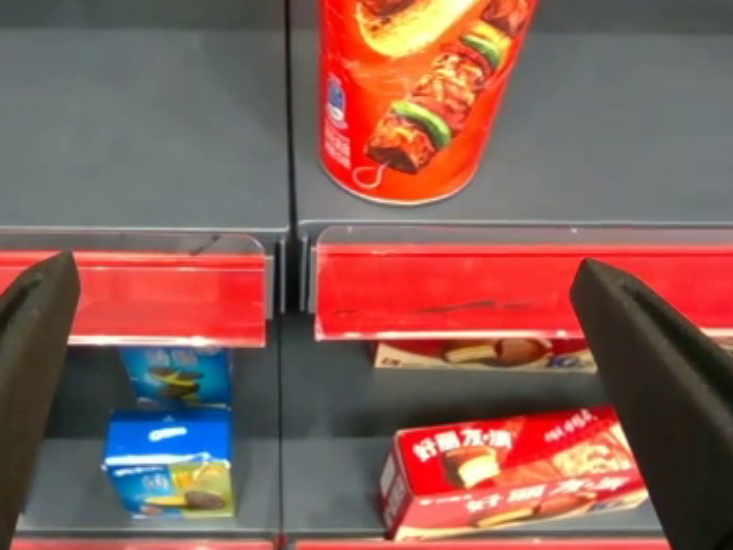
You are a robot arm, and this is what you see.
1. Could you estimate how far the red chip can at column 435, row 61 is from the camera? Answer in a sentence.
Seen from the camera, the red chip can at column 435, row 61 lies at a depth of 0.207 metres.
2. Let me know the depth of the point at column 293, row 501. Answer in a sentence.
From the viewpoint of this photo, the point at column 293, row 501 is 0.553 metres away.
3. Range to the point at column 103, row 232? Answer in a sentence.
From where the picture was taken, the point at column 103, row 232 is about 0.230 metres away.
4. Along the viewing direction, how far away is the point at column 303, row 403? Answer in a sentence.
The depth of the point at column 303, row 403 is 0.612 metres.
